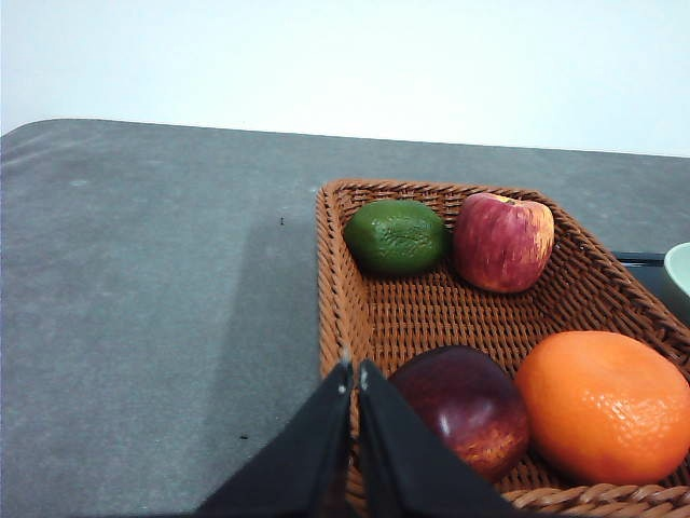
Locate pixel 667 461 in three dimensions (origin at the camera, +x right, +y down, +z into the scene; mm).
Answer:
(128, 84, 204)

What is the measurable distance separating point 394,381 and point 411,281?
168mm

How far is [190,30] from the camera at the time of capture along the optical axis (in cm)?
64.3

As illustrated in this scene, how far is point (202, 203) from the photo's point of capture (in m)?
0.493

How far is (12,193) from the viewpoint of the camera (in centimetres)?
47.5

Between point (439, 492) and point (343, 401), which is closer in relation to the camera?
point (439, 492)

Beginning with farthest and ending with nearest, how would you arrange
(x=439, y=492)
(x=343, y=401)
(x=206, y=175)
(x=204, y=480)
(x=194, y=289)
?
(x=206, y=175) → (x=194, y=289) → (x=204, y=480) → (x=343, y=401) → (x=439, y=492)

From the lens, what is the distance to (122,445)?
0.248 meters

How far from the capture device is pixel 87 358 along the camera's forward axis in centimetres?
29.6

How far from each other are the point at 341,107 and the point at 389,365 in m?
0.504

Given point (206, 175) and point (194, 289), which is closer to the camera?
point (194, 289)

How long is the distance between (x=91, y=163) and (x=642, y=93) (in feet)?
2.487

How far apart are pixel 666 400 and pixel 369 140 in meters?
0.579

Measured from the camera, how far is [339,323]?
0.240m

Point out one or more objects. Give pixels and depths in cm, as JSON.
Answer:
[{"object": "red apple", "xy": [502, 243], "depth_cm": 33.8}, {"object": "basket", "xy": [411, 312], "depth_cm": 34.5}, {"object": "dark red fruit", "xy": [465, 405], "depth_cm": 19.9}]

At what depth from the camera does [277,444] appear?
86 mm

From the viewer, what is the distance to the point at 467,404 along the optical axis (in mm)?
199

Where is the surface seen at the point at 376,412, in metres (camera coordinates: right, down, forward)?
(0.004, 0.031, 0.098)
